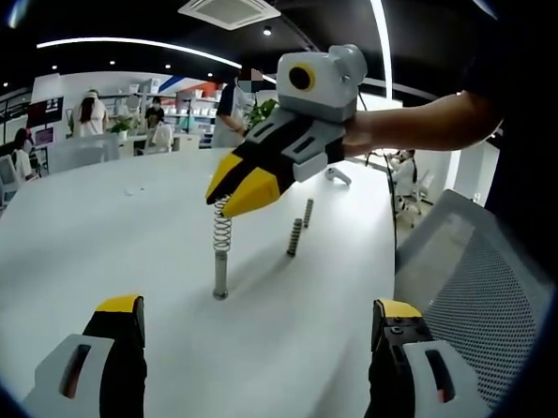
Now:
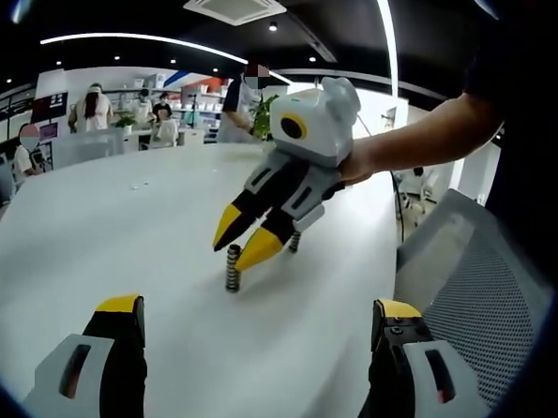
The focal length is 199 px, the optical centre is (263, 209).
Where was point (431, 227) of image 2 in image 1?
[428, 228]
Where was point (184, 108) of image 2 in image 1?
[179, 113]
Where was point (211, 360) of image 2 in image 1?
[211, 365]
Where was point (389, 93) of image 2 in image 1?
[383, 95]
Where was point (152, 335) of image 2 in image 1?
[150, 342]
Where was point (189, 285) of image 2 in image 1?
[187, 290]
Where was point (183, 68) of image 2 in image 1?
[178, 73]
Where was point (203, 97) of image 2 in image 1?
[198, 101]
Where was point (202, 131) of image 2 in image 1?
[197, 136]
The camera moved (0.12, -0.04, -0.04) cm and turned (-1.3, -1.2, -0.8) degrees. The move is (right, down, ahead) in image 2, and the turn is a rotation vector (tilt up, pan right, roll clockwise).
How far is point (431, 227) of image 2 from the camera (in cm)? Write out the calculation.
Same point in image 1: (428, 228)
Lens distortion: too large to triangulate
Depth ~ 27.2 cm
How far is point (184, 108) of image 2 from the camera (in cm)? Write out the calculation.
Same point in image 1: (179, 113)
Lens distortion: too large to triangulate
Depth ~ 371.4 cm
